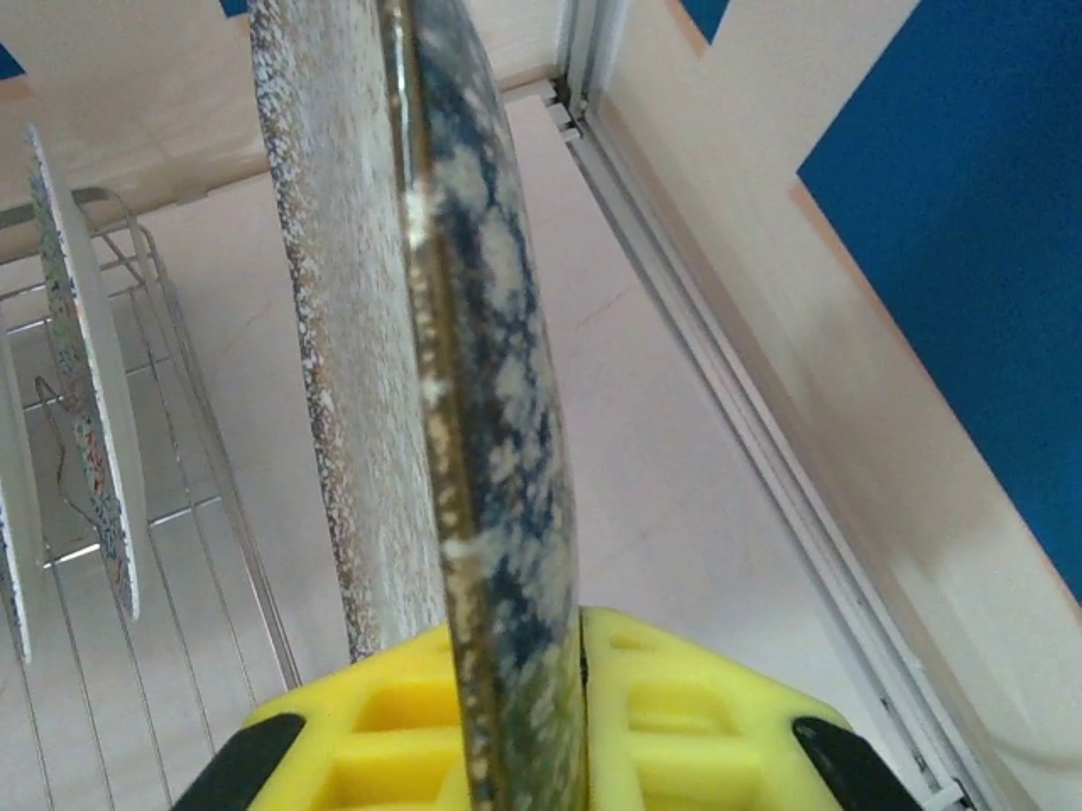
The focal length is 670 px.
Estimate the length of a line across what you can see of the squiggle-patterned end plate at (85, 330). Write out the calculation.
Physical span ≈ 19.6 cm
Opposite edges: (51, 166), (138, 611)
Apparent span = sqrt((138 - 51)^2 + (611 - 166)^2) = 453 px
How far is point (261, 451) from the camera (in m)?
0.47
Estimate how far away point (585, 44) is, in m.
0.56
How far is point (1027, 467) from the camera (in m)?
0.35
